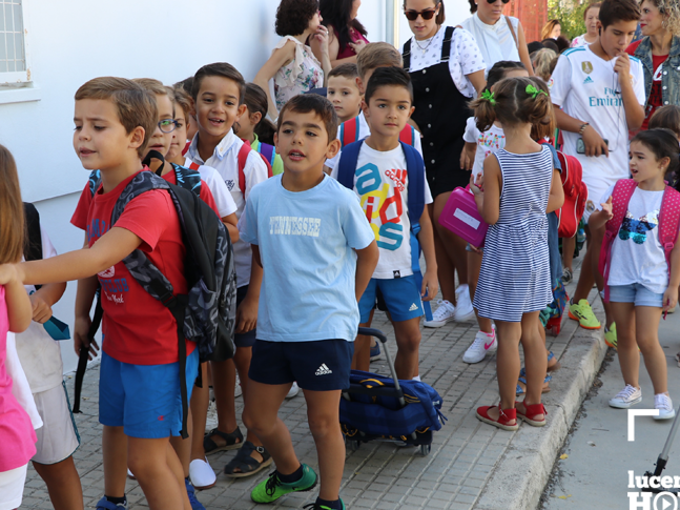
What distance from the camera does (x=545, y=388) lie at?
4.54 m

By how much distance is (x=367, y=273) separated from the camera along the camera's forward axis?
124 inches

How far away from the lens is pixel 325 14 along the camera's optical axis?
6.63m

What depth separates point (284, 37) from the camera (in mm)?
6297

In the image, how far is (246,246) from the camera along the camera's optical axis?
3655 millimetres

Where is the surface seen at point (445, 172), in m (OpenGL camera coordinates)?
(0.74, 0.58, -5.66)

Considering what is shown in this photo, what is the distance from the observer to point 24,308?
2003 millimetres

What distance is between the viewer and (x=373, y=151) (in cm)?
380

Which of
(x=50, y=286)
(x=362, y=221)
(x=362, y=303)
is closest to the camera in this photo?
(x=50, y=286)

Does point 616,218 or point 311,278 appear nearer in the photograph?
point 311,278

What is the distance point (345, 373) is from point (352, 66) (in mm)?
2345

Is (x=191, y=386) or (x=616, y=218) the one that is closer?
(x=191, y=386)

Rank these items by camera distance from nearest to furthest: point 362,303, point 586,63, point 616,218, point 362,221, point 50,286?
point 50,286 → point 362,221 → point 362,303 → point 616,218 → point 586,63

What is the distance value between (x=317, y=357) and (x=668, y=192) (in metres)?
2.62

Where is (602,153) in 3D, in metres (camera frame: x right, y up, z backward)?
(1.81, 0.71, -5.58)

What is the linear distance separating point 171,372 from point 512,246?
205 cm

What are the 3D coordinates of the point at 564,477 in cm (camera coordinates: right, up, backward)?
(110, -109, -392)

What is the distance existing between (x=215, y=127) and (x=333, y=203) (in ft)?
3.05

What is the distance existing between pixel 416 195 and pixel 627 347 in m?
1.76

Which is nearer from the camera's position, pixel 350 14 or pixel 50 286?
pixel 50 286

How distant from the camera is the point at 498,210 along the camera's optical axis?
4018 millimetres

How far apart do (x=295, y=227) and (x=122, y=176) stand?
0.70m

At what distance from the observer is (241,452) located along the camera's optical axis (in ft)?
11.6
